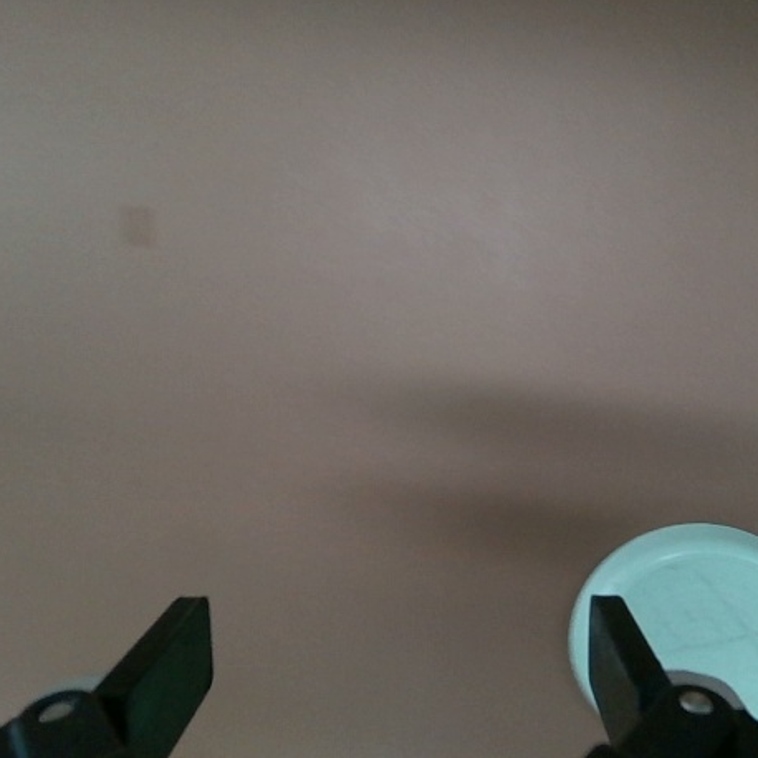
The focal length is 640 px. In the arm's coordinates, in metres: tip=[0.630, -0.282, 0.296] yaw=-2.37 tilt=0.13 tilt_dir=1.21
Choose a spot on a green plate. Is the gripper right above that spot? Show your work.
Green plate: pixel (717, 618)
Where the gripper would land: (475, 394)
Error right in the picture ≈ 0.163 m
Error up in the picture ≈ -0.146 m
Picture right, in the arm's axes = (cos(yaw), sin(yaw)) = (cos(-2.37), sin(-2.37)) = (-0.717, -0.697)
Picture up, in the arm's axes = (-sin(yaw), cos(yaw)) = (0.697, -0.717)
Move = error right × picture right + error up × picture up = 0.163 × (-0.717, -0.697) + (-0.146) × (0.697, -0.717) = (-0.219, -0.009) m
Goal = tip + move = (0.630, -0.282) + (-0.219, -0.009) = (0.411, -0.291) m
Distance to move = √((-0.219)² + (-0.009)²) = 0.219 m
Lined up (within 0.02 m)? 0.219 ≥ 0.02, so no
